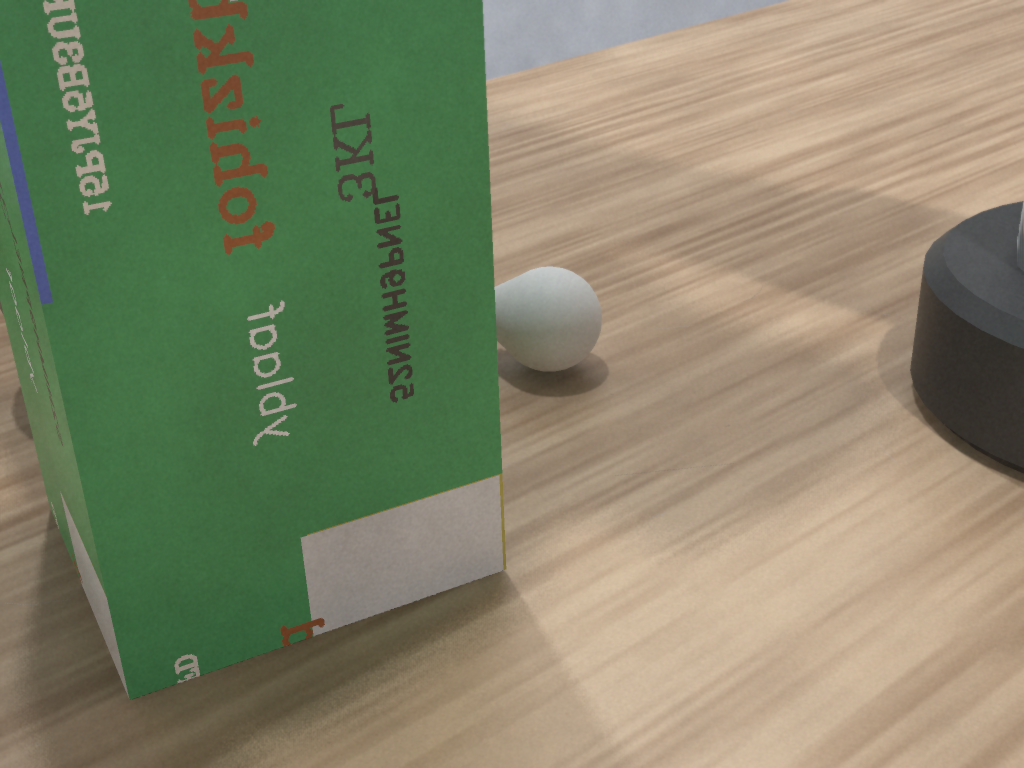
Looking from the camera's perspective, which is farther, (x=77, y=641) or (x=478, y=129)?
(x=77, y=641)

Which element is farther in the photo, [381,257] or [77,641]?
[77,641]

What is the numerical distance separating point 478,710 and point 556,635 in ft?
0.079

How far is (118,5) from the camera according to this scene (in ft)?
0.611

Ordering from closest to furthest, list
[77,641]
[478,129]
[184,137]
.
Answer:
[184,137], [478,129], [77,641]

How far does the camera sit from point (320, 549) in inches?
9.53

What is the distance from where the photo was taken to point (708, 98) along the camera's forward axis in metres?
0.535

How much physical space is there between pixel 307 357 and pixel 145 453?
0.100 ft

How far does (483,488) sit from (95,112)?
102mm

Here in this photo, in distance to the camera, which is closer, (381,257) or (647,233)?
(381,257)

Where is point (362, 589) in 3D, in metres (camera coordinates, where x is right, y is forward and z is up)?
(-0.028, 0.250, -0.038)

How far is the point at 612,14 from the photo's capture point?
1058 mm

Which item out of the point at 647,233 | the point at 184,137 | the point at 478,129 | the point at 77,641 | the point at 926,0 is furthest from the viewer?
the point at 926,0

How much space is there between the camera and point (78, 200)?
19.5cm

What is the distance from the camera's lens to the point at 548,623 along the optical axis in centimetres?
25.2

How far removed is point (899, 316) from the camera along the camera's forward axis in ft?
1.180

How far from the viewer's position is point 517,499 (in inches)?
11.37

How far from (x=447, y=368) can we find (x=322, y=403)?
2.4 centimetres

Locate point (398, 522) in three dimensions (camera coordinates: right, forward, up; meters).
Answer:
(-0.021, 0.248, -0.026)

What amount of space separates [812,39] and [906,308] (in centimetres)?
28.0

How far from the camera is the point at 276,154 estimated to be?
0.206m

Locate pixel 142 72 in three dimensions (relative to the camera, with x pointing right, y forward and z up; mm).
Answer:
(-53, 191, 44)

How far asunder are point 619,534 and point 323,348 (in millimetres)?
83
